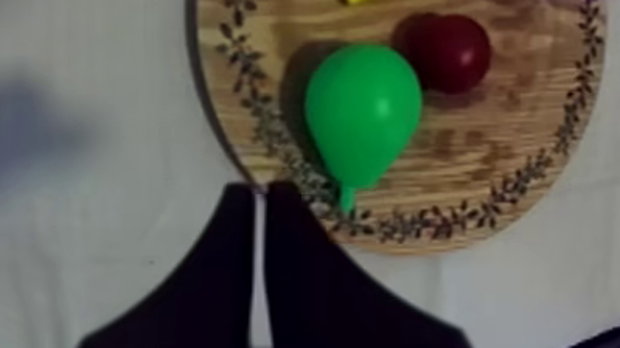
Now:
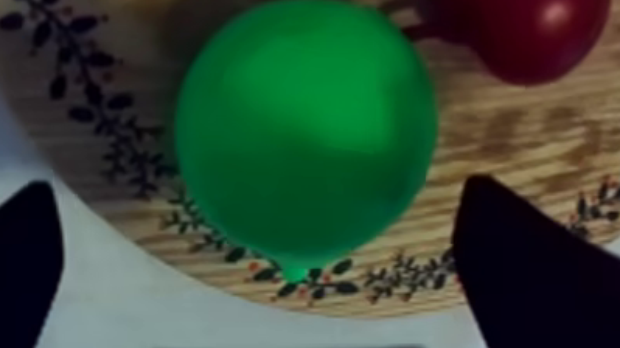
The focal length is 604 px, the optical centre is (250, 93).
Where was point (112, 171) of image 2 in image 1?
[256, 138]
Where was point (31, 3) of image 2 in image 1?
[232, 41]
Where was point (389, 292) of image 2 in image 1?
[391, 236]
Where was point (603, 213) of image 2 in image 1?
[507, 198]
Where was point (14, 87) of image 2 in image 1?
[215, 82]
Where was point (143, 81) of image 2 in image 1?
[277, 89]
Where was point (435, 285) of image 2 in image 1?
[416, 234]
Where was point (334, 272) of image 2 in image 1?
[362, 217]
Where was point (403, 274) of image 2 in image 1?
[398, 224]
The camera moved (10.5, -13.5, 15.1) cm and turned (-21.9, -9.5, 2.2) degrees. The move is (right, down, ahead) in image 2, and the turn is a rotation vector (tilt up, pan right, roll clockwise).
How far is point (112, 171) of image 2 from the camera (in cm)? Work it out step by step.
Match in image 1: (256, 138)
Lens distortion: small
Without the rotation = (256, 138) rotated by (21.9, 9.5, -2.2) degrees = (358, -103)
Disparity in y = -103 − 171 = -274 px
Pixels from centre = -103 − 93 = -196 px
Depth = (focal length × move down − pixels from centre × move ahead) ÷ disparity = (604 × (-13.5) − (-196) × 15.1) ÷ (-274) = (-8154 − (-2959.6)) ÷ (-274) = -5194.4 ÷ (-274) = 19.0 cm
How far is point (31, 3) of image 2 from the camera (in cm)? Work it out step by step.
Match in image 1: (232, 41)
Lens distortion: too large to triangulate
Depth ≈ 16.4 cm
